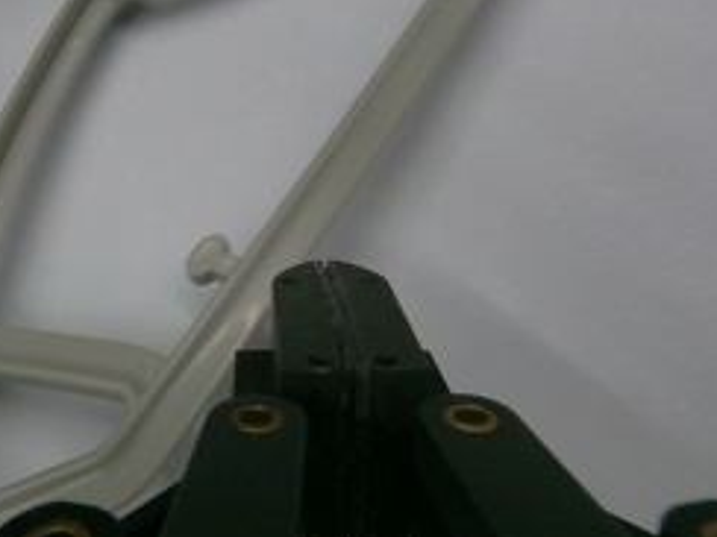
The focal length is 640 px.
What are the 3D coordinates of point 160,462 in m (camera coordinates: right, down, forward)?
(-0.028, 0.027, 0.086)

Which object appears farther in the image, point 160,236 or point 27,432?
point 160,236

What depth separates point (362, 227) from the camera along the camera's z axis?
13.7 cm

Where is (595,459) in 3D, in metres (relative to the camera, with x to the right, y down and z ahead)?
(0.039, 0.032, 0.114)

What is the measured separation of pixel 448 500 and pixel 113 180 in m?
0.113

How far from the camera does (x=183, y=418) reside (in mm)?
87

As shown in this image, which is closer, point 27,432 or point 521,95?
point 27,432

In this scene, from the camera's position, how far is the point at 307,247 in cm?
10.2

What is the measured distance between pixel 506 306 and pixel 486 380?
0.051 feet

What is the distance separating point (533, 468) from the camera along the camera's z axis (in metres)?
0.065

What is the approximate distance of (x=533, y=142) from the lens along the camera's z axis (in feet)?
0.475

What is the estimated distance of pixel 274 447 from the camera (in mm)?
65

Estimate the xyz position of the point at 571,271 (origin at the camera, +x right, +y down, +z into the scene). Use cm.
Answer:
(4.1, 0.1, 13.1)

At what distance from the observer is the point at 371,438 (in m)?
0.077

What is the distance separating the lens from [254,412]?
0.071 m

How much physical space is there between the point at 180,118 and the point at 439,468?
0.114 meters

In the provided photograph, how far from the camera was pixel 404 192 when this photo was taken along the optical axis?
140 millimetres

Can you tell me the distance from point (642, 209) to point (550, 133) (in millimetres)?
25

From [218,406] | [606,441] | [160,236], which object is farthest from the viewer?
[160,236]

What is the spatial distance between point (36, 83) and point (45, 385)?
80mm

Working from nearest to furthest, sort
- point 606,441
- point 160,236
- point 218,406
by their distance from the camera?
point 218,406 → point 606,441 → point 160,236

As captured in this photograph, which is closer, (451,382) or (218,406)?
(218,406)

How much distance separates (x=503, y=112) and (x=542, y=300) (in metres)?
0.046
